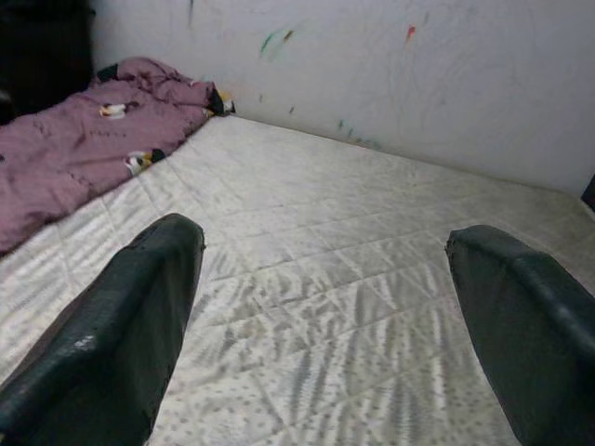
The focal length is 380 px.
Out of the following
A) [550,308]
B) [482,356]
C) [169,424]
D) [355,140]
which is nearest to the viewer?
[550,308]

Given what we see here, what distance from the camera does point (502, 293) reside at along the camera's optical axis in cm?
7.7

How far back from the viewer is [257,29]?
1251 mm

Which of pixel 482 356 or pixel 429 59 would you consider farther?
pixel 429 59

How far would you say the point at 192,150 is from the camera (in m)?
1.10

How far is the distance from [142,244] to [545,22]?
1344mm

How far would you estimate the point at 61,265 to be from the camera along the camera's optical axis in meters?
0.64

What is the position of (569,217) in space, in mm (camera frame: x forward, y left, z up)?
(1110, -808, 6)

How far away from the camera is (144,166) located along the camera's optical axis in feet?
3.14

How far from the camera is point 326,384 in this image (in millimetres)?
532

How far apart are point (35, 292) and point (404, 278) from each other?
0.65 m

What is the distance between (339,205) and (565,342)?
902 mm

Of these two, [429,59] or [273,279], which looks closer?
[273,279]

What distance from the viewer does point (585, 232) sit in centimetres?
104.5

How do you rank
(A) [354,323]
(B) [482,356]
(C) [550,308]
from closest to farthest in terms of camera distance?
1. (C) [550,308]
2. (B) [482,356]
3. (A) [354,323]

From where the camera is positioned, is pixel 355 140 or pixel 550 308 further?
pixel 355 140

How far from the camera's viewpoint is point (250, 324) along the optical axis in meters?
0.60

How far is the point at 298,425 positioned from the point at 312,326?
0.17 m

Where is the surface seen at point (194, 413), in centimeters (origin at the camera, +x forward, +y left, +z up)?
(46.8, 12.4, -23.9)

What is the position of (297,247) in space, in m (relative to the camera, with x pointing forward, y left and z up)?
(0.784, -0.003, -0.058)

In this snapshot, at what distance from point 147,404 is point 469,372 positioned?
638 millimetres

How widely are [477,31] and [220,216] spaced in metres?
0.93

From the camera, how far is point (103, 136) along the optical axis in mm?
1016
